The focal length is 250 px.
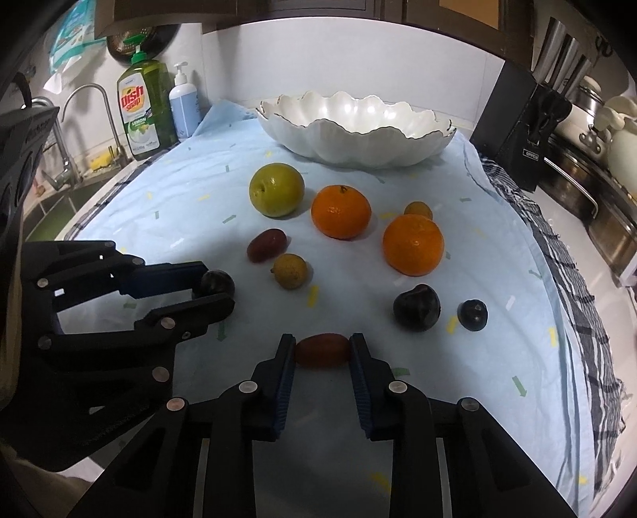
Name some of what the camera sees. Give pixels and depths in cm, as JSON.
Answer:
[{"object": "dish soap bottle", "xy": [145, 105], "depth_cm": 29.1}, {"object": "plum", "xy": [217, 282], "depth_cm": 13.4}, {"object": "reddish oblong fruit", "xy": [323, 350], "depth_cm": 11.4}]

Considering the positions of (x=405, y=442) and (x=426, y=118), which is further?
(x=426, y=118)

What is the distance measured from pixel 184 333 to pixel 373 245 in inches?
5.57

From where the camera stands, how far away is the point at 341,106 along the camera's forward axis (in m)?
0.378

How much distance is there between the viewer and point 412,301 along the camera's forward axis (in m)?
0.130

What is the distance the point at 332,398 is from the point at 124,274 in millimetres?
127

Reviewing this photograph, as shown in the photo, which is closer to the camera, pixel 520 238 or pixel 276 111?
pixel 520 238

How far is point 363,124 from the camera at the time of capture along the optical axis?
1.245ft

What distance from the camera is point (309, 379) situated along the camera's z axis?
0.114 metres

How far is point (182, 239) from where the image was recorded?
0.617 ft

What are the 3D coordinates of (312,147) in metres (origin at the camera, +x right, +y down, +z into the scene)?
(-0.011, -0.139, 0.243)

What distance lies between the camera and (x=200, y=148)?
0.352m

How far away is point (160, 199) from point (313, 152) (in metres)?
0.190

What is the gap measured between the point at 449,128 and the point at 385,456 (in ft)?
1.227

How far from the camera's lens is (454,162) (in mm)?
317

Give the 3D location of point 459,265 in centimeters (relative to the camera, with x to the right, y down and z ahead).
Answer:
(10.7, -0.7, 16.9)

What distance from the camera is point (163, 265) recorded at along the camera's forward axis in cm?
12.0

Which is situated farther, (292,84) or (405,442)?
(292,84)
